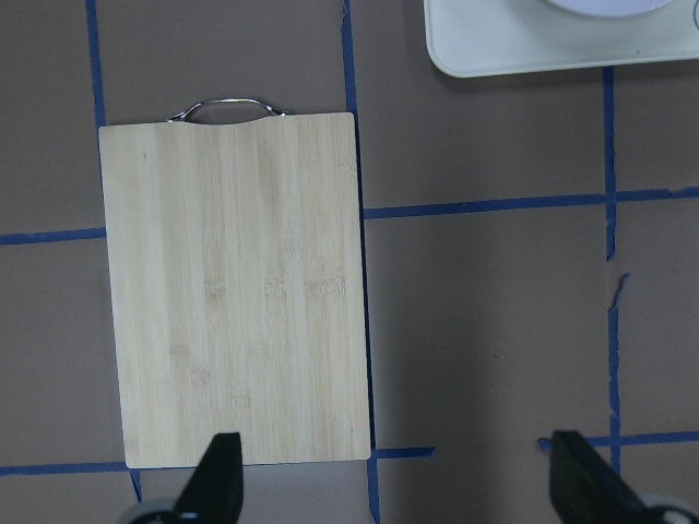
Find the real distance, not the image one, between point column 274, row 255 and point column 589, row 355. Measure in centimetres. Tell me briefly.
Estimated: 31.5 cm.
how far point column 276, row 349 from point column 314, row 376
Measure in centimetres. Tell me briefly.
Roughly 4.4 cm.
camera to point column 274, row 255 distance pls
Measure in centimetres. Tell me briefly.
Roughly 48.0 cm.
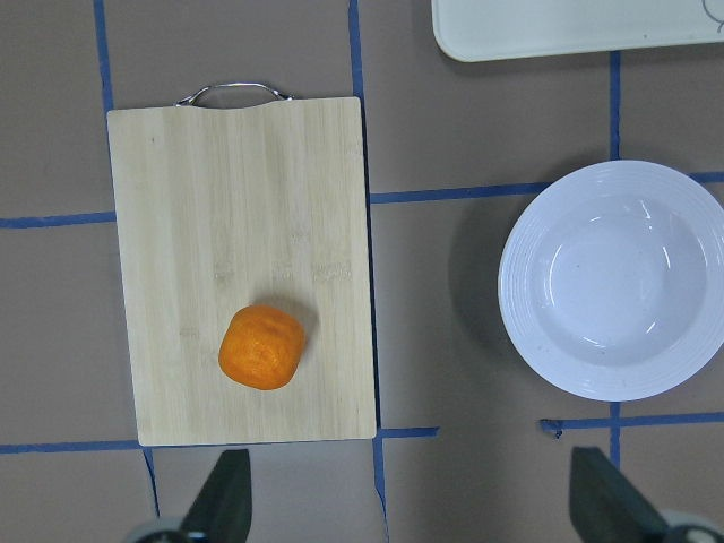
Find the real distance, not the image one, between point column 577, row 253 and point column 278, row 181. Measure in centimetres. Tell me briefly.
Estimated: 29.3 cm.
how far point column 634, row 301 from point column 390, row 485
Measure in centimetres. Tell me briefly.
Roughly 30.5 cm.
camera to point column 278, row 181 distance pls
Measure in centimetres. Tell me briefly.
Roughly 49.8 cm.
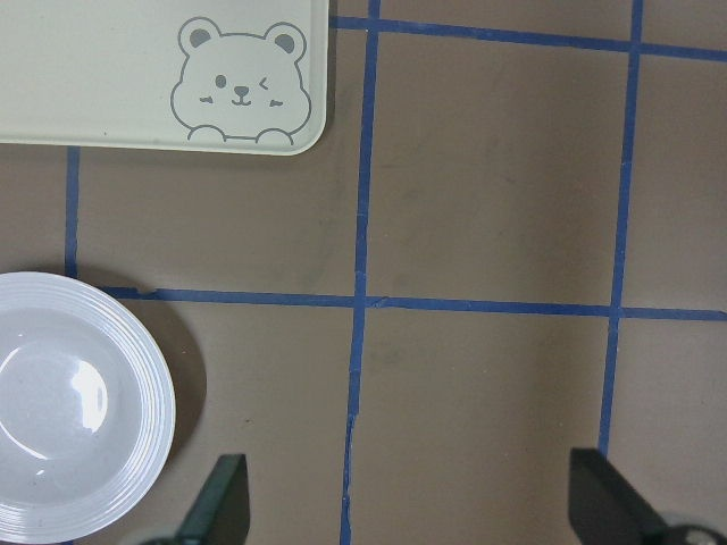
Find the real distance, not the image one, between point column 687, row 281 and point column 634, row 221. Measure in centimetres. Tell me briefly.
Estimated: 7.8 cm.
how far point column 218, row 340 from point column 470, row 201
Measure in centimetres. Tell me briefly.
Roughly 25.3 cm.
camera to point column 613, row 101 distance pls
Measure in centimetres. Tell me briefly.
Roughly 47.2 cm.
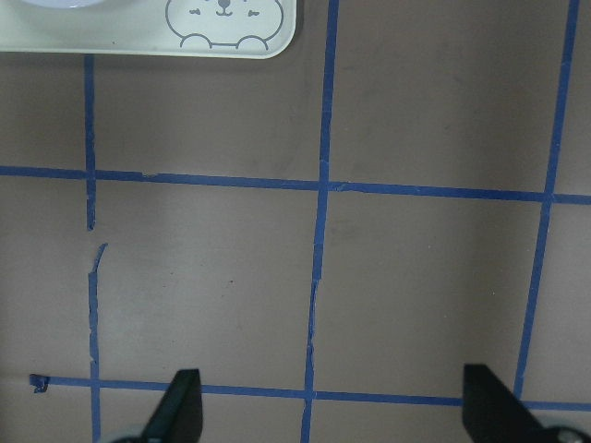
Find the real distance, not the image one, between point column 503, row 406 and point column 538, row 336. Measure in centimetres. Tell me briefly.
Estimated: 42.4 cm.
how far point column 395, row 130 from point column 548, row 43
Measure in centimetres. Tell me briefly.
Roughly 17.2 cm.
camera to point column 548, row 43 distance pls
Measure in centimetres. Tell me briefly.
Roughly 42.4 cm.
